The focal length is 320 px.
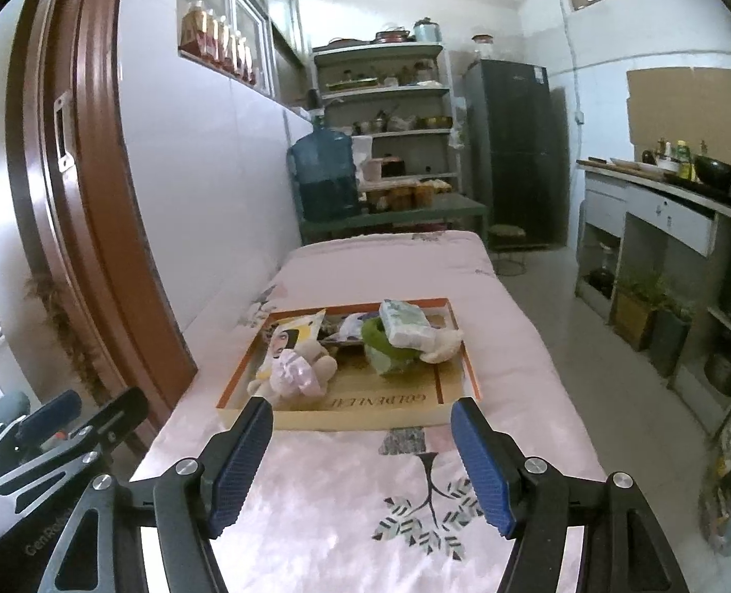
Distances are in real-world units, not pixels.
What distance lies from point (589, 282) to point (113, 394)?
1957 mm

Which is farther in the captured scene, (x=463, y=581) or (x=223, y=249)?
(x=223, y=249)

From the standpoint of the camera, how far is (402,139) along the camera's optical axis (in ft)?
7.549

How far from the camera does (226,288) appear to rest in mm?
602

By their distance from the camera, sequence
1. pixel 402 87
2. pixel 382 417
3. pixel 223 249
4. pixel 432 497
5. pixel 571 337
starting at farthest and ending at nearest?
pixel 402 87 → pixel 571 337 → pixel 223 249 → pixel 382 417 → pixel 432 497

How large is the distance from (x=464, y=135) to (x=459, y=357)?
2283 mm

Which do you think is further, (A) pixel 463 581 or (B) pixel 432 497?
(B) pixel 432 497

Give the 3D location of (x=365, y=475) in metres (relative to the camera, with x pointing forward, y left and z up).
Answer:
(0.266, 0.000, -0.168)

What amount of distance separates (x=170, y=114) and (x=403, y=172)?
2.103m

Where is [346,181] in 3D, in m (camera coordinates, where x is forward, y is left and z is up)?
(1.311, 0.081, 0.499)

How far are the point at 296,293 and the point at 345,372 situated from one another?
307 millimetres

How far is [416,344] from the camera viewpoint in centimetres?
35.1

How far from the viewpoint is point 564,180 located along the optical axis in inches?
80.40

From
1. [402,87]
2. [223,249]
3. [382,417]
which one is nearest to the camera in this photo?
[382,417]

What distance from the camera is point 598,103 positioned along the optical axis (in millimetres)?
1410

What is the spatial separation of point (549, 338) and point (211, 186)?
1384mm

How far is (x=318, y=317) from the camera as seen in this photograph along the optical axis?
0.428 metres

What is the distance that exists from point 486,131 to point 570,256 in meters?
1.116

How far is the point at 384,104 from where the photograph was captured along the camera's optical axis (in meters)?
2.201

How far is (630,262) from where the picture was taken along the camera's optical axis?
3.497 feet

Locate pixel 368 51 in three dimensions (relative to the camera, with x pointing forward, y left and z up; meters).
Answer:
(1.888, -0.025, 1.863)

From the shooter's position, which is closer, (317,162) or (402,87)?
(317,162)

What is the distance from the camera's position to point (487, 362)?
392mm
